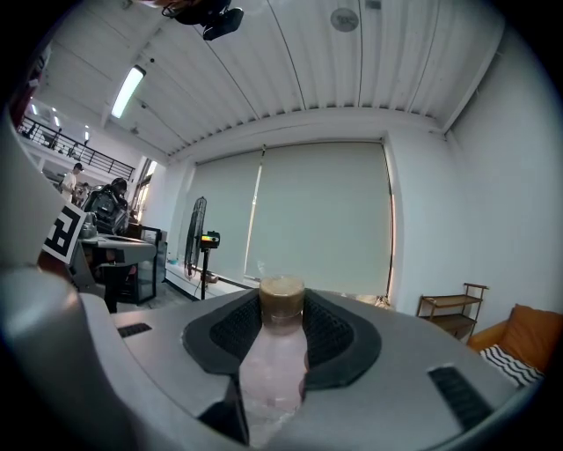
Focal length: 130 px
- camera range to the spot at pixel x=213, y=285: 164.2 centimetres
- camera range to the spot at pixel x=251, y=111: 160.0 centimetres
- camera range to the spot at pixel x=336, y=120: 137.1 centimetres
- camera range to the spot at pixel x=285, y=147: 184.4 centimetres
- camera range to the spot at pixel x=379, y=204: 133.3 centimetres
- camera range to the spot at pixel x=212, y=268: 190.3 centimetres
